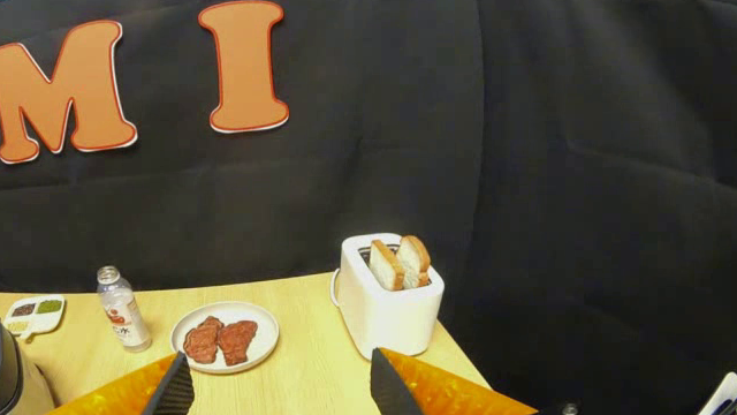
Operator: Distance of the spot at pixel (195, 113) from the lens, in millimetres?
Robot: around 651 millimetres
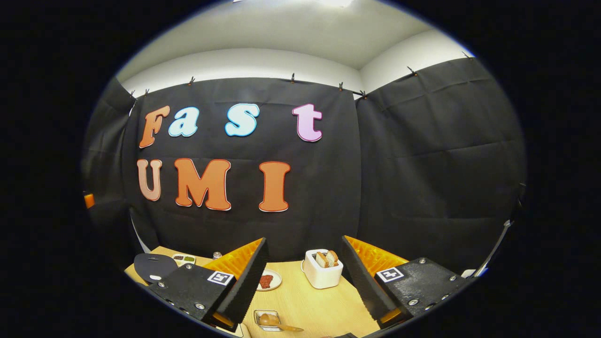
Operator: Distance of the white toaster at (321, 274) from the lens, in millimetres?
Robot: around 466 millimetres
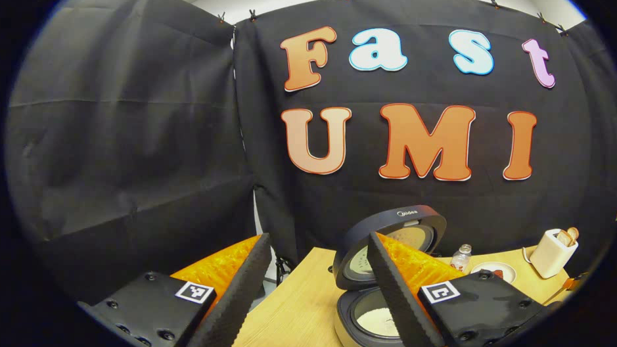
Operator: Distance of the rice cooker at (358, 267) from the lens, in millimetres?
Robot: around 354 millimetres
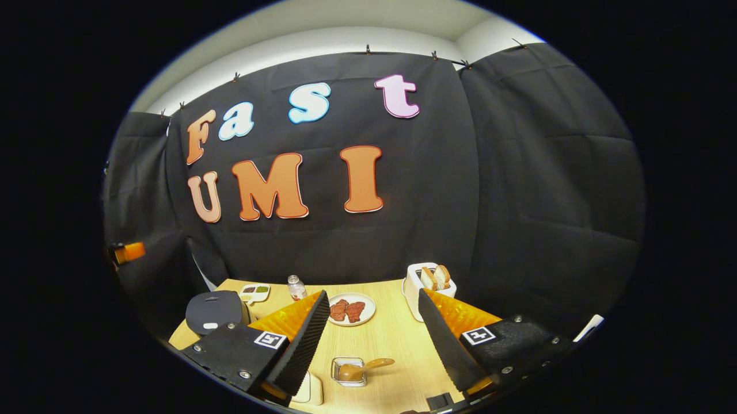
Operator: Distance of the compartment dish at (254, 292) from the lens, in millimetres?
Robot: around 679 millimetres
